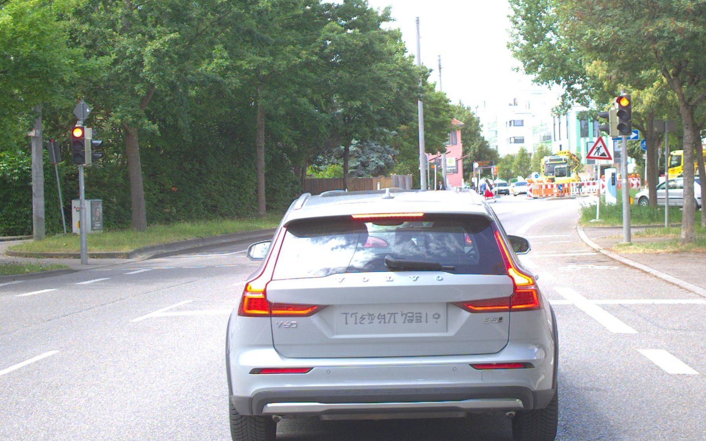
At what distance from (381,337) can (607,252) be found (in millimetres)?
21244

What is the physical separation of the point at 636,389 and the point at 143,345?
5772 mm

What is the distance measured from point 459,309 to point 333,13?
44.5 metres

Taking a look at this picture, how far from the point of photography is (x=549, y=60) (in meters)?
41.7

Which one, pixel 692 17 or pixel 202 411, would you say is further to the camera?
pixel 692 17

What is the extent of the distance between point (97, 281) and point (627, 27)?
432 inches

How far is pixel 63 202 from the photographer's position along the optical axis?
4536cm

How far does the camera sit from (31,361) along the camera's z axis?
13.0m

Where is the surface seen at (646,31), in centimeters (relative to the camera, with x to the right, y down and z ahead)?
(530, -340, 2426)

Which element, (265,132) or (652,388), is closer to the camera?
(652,388)

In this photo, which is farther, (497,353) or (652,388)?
(652,388)

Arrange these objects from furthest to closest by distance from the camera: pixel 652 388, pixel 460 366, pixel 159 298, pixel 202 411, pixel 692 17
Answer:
pixel 692 17, pixel 159 298, pixel 652 388, pixel 202 411, pixel 460 366

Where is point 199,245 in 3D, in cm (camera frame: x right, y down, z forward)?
(-433, 69, 3782)

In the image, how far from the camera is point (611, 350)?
1214 centimetres

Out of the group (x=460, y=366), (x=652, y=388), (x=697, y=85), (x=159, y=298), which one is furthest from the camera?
(x=697, y=85)

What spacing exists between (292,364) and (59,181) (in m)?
39.7

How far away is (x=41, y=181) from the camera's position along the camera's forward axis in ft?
148

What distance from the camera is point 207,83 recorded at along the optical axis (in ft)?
141

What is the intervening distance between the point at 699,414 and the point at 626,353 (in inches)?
121

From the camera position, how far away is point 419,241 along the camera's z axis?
8474mm

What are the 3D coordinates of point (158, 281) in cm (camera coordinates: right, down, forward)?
(-358, 112, 2468)

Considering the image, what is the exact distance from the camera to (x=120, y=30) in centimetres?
4124

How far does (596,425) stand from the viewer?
8484mm
